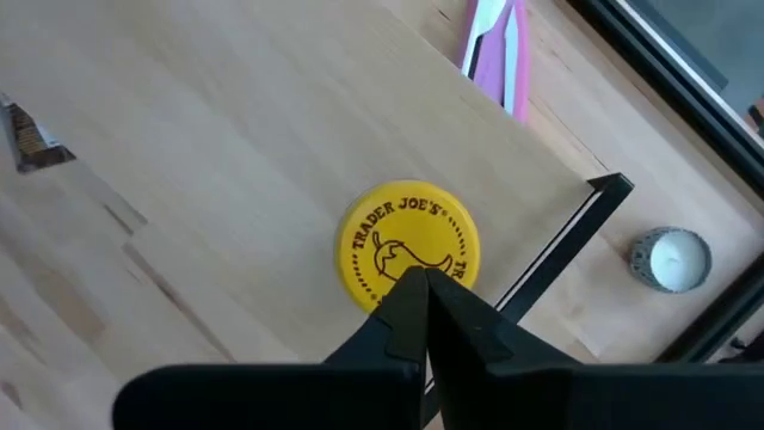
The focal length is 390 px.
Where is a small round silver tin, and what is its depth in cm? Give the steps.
Pixel: (671, 258)
Edge pixels: (669, 227), (669, 293)
Size in the image = 293 - 227 = 66 px
Actual size: about 6.0 cm
Distance from the camera = focal length * actual size / size in the image = 390 * 6.0 / 66 = 35.5 cm
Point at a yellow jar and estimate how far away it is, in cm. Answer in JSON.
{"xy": [410, 246], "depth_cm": 12.7}
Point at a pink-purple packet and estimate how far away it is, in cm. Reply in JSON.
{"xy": [501, 50], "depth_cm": 35.3}
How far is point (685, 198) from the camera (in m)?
0.38
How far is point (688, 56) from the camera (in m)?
0.37
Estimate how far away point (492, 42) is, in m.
0.35
